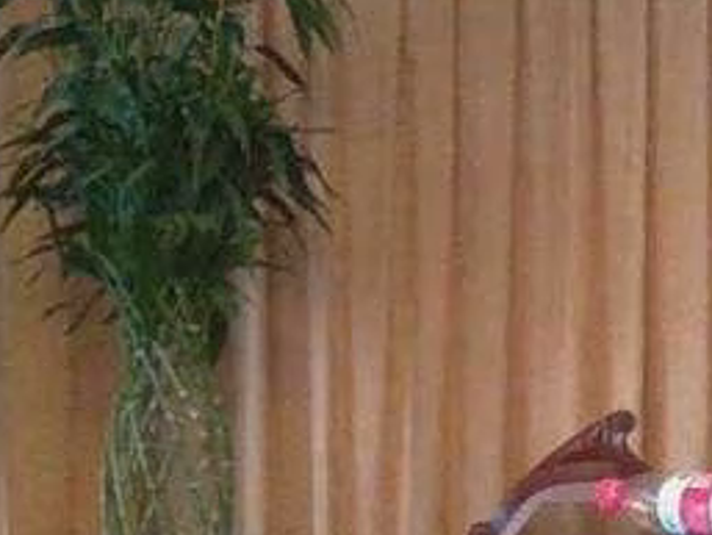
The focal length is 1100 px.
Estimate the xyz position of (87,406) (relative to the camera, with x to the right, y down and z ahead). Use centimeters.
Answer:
(-78.0, 41.4, 329.1)

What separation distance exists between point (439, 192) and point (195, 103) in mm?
852

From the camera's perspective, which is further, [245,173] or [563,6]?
[563,6]

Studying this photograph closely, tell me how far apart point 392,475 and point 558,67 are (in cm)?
121.8

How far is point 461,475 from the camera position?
2.989 meters

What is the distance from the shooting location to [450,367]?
3028 millimetres

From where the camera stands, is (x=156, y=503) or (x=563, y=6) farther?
(x=563, y=6)

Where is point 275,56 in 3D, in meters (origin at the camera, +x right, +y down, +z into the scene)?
(-0.181, -0.492, 2.738)

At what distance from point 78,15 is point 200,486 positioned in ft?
3.509

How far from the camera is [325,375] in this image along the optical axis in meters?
3.091

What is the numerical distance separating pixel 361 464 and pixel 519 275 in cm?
68.8

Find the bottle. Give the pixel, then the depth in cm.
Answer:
(707, 508), 92.2 cm

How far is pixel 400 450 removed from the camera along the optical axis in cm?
304.6

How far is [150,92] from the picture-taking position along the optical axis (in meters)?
2.450

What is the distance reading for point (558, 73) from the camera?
10.025ft

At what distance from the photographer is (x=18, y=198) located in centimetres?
246.4

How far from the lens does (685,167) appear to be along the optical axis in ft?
9.654
